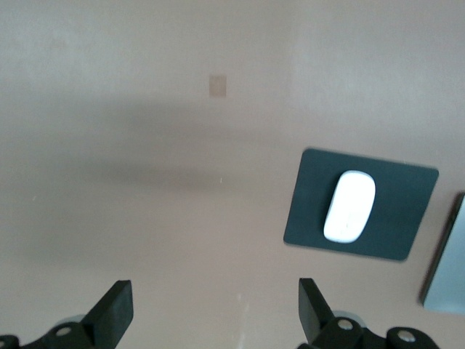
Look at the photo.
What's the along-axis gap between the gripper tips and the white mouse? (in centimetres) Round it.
25

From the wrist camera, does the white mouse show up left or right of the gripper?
right

